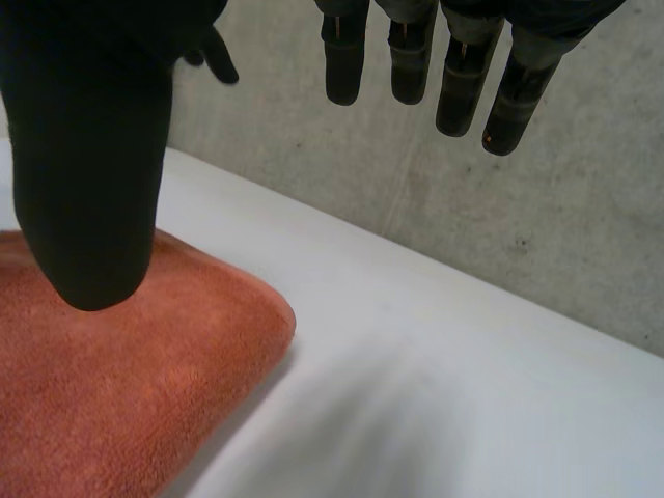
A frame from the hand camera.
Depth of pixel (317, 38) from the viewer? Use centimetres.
70.4
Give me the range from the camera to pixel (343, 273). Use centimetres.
51.4
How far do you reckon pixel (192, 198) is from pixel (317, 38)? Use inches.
14.0
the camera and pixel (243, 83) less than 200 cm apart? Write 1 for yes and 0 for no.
1
